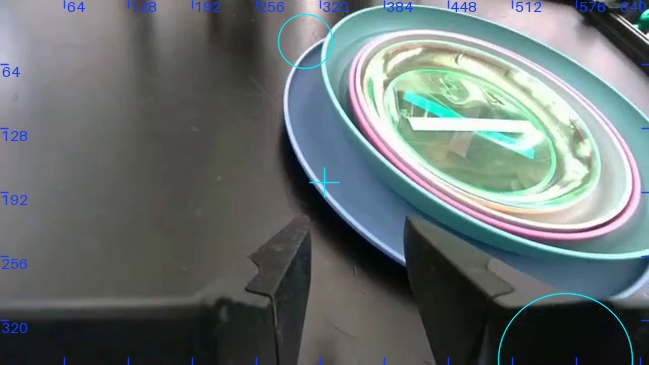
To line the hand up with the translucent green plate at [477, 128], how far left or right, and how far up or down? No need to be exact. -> 4 inches right, 0 inches up
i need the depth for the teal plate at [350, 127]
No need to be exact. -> about 8 inches
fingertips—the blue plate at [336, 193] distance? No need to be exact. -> about 3 inches
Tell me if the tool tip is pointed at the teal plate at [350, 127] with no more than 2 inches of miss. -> yes
